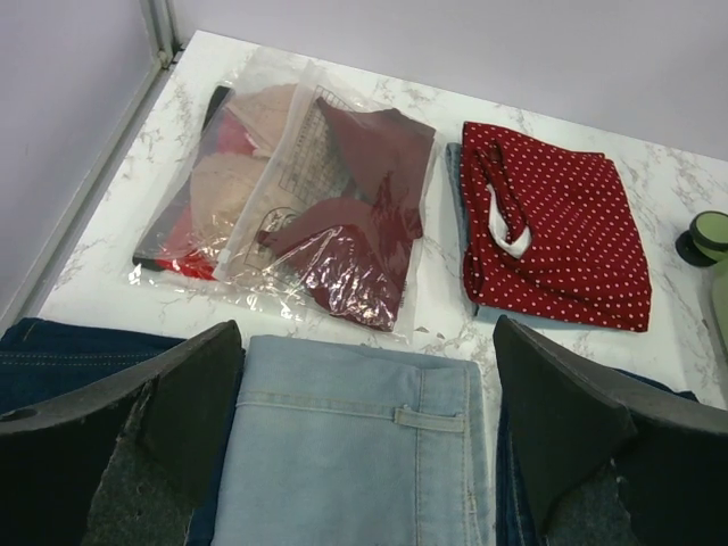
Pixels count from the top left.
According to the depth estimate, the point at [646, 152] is 67.8 cm from the camera.
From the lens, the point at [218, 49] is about 60.1 cm away.
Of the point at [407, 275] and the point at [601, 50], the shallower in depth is the point at [407, 275].
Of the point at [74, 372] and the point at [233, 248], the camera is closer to the point at [74, 372].
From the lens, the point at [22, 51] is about 38.1 cm away.
